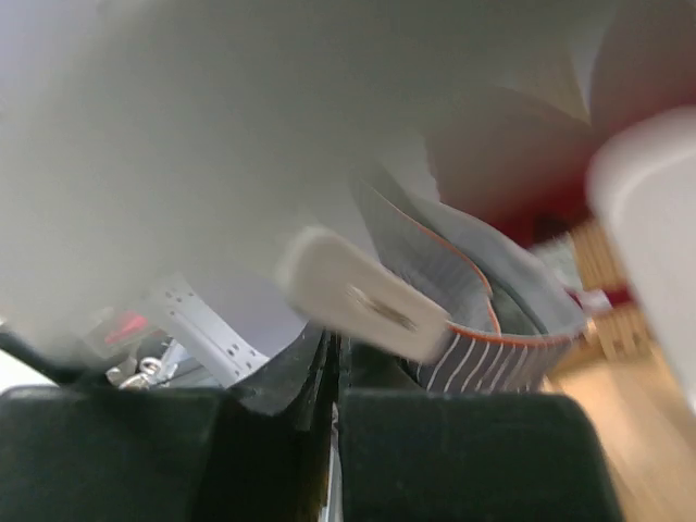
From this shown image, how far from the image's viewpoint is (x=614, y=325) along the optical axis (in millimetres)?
504

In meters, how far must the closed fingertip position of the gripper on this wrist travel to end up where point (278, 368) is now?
0.062

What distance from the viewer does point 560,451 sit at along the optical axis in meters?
0.031

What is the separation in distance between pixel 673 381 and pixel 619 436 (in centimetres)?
9.1

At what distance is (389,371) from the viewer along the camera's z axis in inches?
3.42

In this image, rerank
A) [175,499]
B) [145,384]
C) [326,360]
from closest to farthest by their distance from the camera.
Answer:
[175,499]
[326,360]
[145,384]

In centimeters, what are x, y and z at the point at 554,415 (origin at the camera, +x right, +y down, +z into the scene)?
(1.5, 1.2, 3.2)

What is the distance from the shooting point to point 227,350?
553 mm

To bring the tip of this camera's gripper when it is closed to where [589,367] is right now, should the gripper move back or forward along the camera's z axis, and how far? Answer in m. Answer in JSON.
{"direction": "forward", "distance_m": 0.381}

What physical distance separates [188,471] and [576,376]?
1.933ft

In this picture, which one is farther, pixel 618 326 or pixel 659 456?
pixel 618 326

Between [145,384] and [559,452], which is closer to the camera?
[559,452]

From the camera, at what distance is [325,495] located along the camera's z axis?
0.075m

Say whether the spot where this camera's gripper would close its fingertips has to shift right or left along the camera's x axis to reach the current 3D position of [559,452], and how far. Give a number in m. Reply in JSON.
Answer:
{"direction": "right", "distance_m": 0.020}

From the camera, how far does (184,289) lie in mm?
560

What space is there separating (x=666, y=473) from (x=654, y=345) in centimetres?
16.2

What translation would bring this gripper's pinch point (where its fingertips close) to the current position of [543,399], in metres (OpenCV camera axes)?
(0.020, -0.007, -0.116)

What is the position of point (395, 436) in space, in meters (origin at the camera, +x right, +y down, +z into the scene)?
(0.003, 0.013, 0.031)

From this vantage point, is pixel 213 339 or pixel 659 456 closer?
pixel 659 456

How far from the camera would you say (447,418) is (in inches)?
1.28

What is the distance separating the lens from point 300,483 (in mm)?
63

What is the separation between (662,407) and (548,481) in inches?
21.36

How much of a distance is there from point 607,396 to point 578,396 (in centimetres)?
3.1

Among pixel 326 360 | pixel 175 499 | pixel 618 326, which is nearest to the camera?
pixel 175 499

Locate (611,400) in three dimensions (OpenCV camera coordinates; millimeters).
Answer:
(290, 162, 482)

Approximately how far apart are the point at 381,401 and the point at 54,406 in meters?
0.026

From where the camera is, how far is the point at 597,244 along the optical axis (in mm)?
440
